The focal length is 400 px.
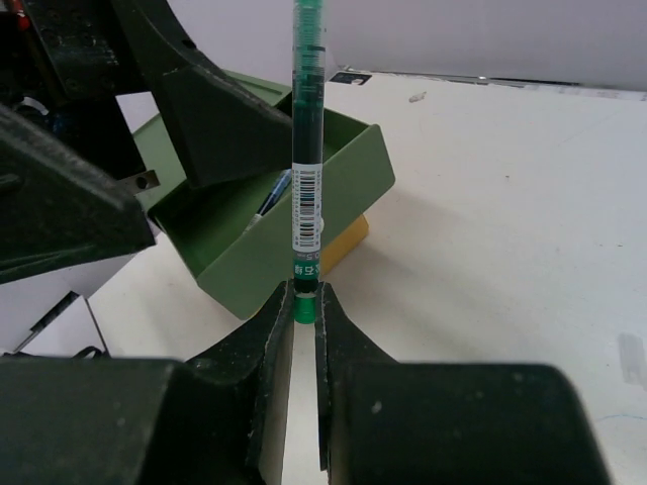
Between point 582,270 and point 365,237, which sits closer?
point 582,270

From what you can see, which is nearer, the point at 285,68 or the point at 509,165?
the point at 509,165

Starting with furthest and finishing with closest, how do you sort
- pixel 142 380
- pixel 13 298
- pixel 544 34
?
1. pixel 13 298
2. pixel 544 34
3. pixel 142 380

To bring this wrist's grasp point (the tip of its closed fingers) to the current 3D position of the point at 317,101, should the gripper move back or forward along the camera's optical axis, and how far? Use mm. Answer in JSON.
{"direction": "back", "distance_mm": 31}

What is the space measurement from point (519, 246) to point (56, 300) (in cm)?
79.0

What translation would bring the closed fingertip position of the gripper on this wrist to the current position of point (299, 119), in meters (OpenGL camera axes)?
(-0.001, 0.056, 0.029)

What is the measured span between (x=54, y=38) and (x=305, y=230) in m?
0.13

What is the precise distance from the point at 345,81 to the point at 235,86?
2.410 ft

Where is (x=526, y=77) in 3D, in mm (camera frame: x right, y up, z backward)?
(318, 269, -615)

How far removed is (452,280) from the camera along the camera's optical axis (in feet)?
1.42

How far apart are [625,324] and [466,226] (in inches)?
7.29

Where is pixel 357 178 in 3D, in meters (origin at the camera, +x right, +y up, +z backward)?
(0.027, 0.057, -0.322)

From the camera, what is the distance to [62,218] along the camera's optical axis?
95mm

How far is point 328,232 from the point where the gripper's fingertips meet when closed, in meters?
0.18

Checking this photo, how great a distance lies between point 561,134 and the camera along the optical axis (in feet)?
1.63

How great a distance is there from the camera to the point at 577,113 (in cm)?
50.8

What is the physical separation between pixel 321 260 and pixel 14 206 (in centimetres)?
40.5

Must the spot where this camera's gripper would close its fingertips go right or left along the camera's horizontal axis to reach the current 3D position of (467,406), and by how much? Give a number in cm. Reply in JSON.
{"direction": "right", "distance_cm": 1.8}

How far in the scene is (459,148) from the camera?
0.56m

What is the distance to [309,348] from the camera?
17.96 inches

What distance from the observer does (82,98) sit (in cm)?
16.2

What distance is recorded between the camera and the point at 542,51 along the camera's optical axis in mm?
568

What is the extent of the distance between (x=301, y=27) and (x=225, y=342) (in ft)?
0.29

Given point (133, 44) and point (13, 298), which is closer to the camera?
point (133, 44)

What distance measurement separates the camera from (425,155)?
1.911 feet

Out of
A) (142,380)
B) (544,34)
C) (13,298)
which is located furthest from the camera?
(13,298)

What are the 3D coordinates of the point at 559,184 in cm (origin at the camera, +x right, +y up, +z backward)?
(27.2, 7.4, -45.2)
